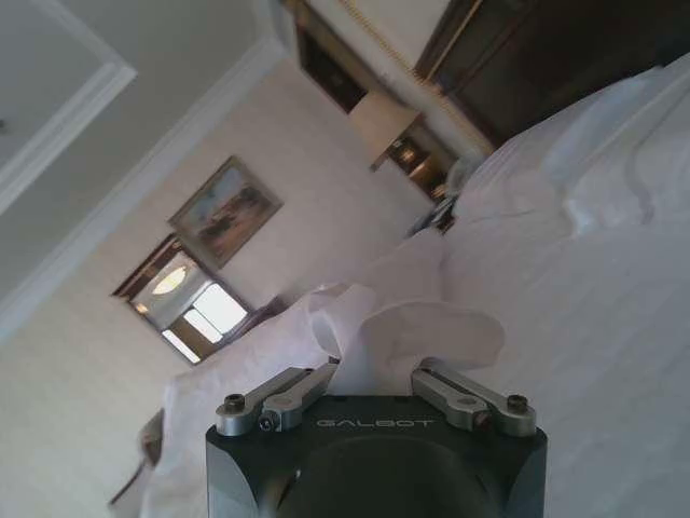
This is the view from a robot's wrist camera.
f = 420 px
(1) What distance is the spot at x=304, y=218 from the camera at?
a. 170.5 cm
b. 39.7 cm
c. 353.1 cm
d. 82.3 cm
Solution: c
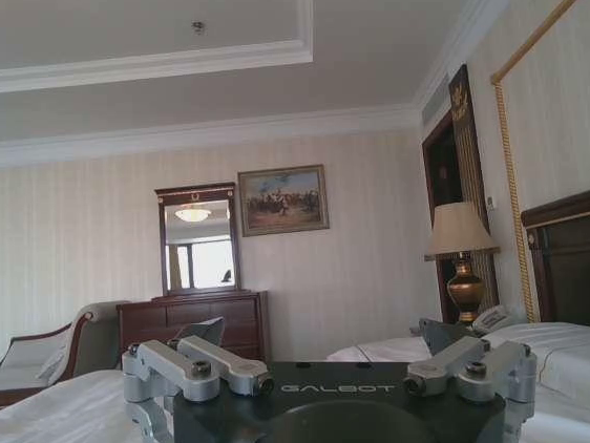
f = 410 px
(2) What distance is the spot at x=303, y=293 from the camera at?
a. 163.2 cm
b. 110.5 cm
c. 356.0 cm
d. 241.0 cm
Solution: c
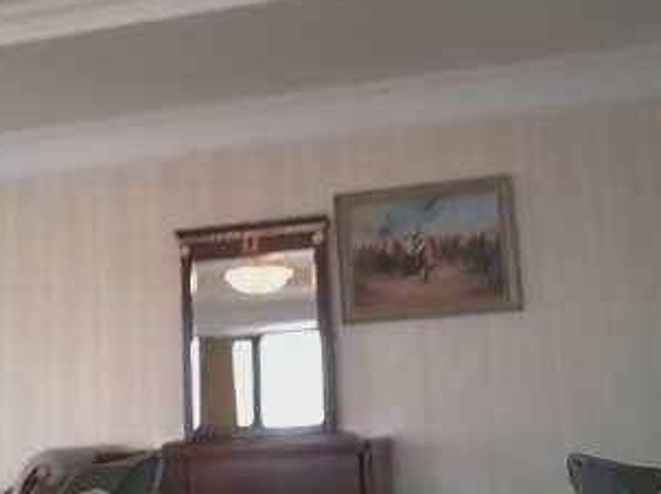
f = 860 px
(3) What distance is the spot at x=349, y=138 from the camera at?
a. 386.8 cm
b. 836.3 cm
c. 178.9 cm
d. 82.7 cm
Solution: a
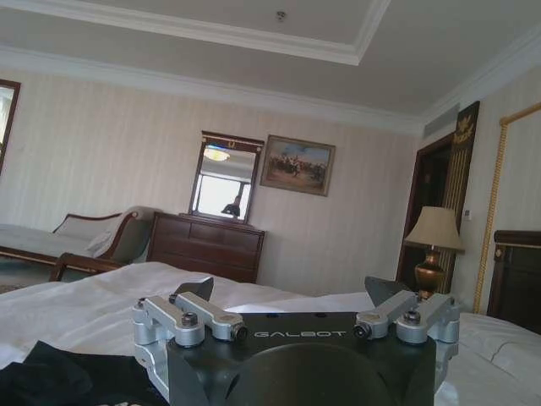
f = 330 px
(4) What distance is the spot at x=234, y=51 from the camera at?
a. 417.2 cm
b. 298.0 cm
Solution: b
